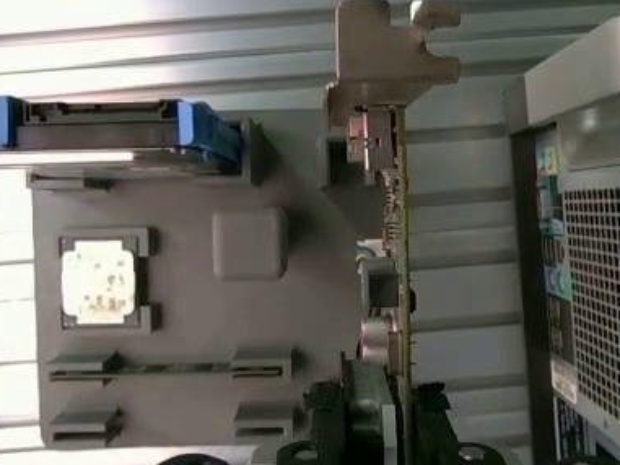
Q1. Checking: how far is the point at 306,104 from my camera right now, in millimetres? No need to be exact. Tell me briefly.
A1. Estimated at 402 millimeters.

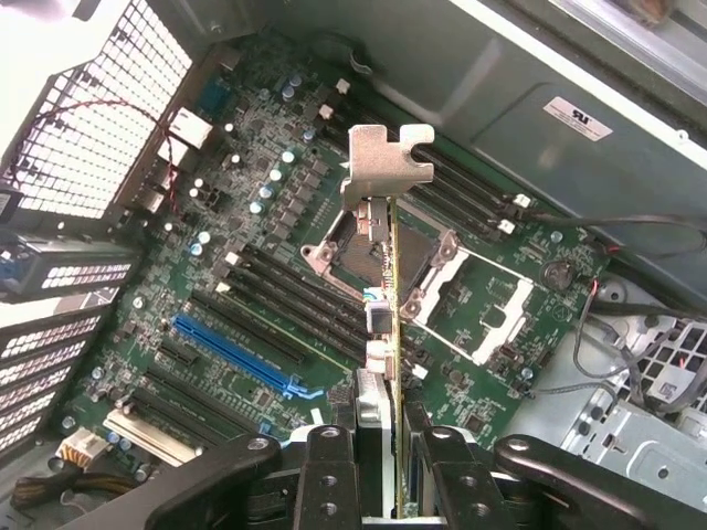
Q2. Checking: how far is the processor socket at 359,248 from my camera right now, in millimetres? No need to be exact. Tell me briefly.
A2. Estimated at 305 millimeters.

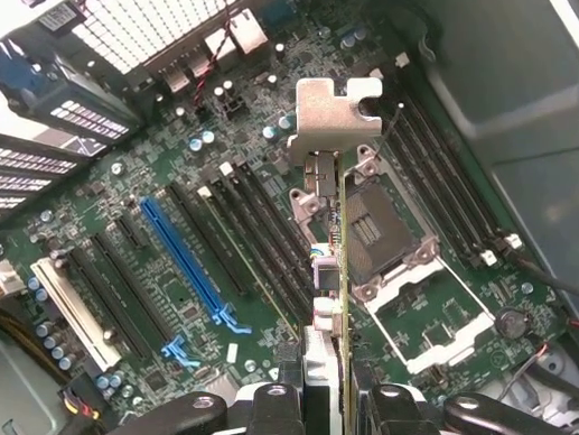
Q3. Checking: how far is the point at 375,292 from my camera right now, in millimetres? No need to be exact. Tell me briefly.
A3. Estimated at 301 millimeters.

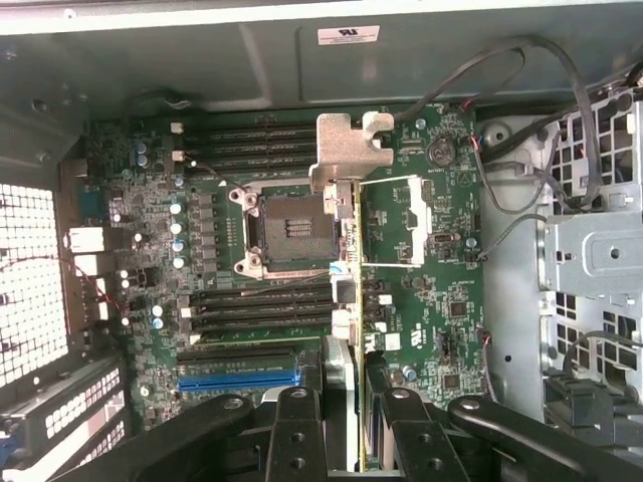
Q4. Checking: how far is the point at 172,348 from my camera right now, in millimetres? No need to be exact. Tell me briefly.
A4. Estimated at 310 millimeters.

